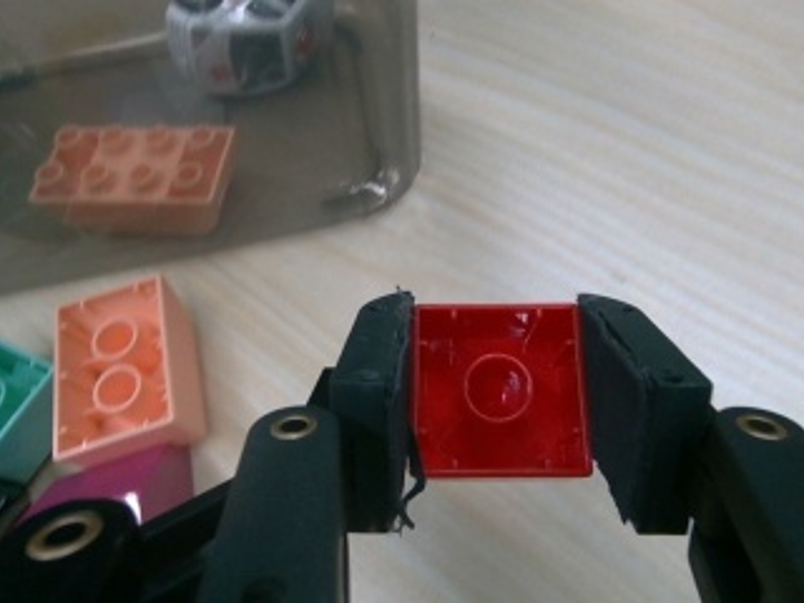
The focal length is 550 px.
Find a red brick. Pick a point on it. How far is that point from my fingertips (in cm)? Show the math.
Where the fingertips would meet: at (492, 333), depth ≈ 11.2 cm
Red brick: at (498, 390), depth ≈ 9.9 cm
Ahead = object depth - fingertip depth = 9.9 - 11.2 = -1.3 cm
Right of the fingertips ≈ 0.0 cm
Down from the fingertips ≈ 1.0 cm
Total distance = √(ahead² + right² + down²) = √((-1.3)² + 0.0² + 1.0²) = 1.6 cm
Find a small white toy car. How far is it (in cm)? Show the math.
Position in the image: (247, 43)
Edge pixels: (169, 48), (320, 48)
Size in pixels = 320 - 169 = 151 px
True size ≈ 5.5 cm
Depth = focal length · true size / size in pixels = 550 · 5.5 / 151 = 20.0 cm
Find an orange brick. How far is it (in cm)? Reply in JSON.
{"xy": [119, 368], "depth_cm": 15.2}
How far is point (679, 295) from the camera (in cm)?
17.8
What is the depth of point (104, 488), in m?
0.136
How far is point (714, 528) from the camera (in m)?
0.068
